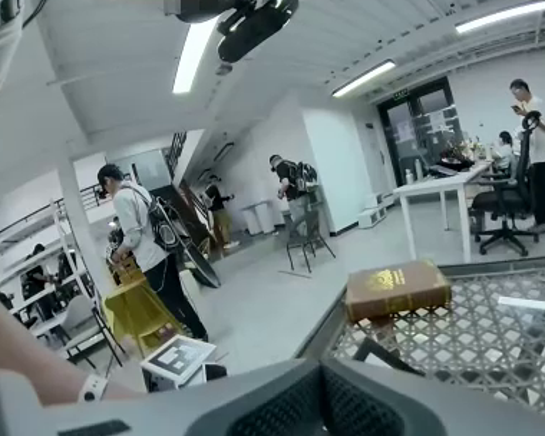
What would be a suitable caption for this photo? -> A wide-angle view from a gripper shows several people, some wearing backpacks, at work in a bright white indoor space.
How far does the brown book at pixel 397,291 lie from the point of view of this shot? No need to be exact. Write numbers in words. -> thirty-seven centimetres
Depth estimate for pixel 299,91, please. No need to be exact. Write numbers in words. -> three hundred sixty-eight centimetres
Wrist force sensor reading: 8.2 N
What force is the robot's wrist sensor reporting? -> 8.2 N
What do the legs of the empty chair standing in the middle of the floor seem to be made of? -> Dark metal, by the look of it
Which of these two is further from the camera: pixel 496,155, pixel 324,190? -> pixel 324,190
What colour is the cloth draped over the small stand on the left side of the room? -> The cloth is a yellow-olive colour.
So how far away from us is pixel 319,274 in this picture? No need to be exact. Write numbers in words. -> two hundred forty-one centimetres
